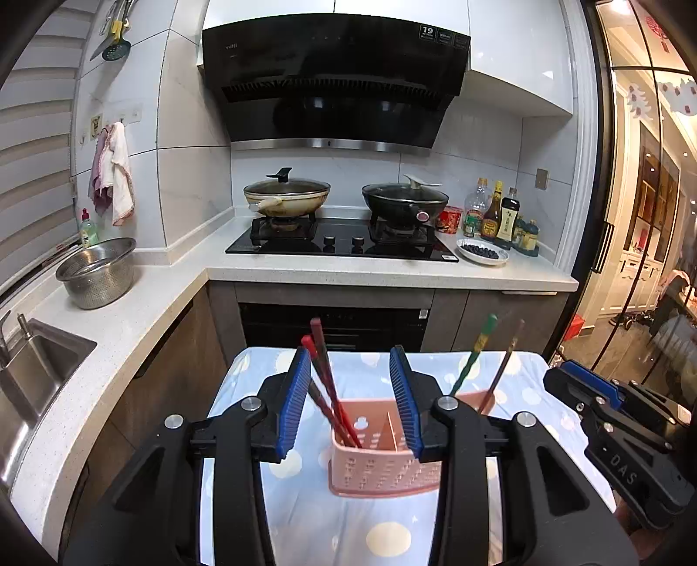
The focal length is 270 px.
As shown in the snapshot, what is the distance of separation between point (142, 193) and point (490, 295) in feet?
3.690

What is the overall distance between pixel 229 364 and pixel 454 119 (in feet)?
4.685

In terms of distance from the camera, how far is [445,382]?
451 millimetres

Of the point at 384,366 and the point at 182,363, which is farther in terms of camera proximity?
the point at 182,363

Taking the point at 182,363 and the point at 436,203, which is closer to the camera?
the point at 182,363

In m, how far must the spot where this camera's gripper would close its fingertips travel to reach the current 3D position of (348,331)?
0.704

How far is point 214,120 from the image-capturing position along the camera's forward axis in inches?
32.84

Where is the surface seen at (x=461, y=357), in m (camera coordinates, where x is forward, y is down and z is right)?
(0.483, 0.147, 0.222)

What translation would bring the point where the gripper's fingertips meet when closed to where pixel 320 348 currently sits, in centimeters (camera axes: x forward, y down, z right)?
(7.8, 1.8, -2.2)

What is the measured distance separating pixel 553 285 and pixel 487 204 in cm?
51.0

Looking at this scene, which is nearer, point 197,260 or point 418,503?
point 418,503

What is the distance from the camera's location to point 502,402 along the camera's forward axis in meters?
0.402

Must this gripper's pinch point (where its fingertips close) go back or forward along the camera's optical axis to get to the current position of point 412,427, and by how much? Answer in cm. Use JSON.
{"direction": "back", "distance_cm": 5.6}

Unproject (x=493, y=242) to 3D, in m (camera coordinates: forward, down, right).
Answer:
(1.037, -0.173, 0.630)

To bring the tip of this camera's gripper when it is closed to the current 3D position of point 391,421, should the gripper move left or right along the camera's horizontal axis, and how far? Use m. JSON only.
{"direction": "right", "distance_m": 0.048}

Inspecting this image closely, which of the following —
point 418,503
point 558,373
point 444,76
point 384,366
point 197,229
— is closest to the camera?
point 558,373

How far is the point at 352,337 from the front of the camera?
2.751 feet

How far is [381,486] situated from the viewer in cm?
24.9

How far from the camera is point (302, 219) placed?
1.062 m

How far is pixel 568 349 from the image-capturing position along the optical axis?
161.5cm

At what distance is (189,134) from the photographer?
0.683m

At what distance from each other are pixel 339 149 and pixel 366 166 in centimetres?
14.7

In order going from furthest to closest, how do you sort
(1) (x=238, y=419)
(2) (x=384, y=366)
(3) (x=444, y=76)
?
(3) (x=444, y=76) > (2) (x=384, y=366) > (1) (x=238, y=419)

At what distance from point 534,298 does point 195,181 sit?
1.279 m

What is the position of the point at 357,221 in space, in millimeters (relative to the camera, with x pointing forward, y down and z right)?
(1149, -265, 39)

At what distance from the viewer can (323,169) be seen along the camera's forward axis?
1129mm

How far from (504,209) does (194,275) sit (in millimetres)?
1145
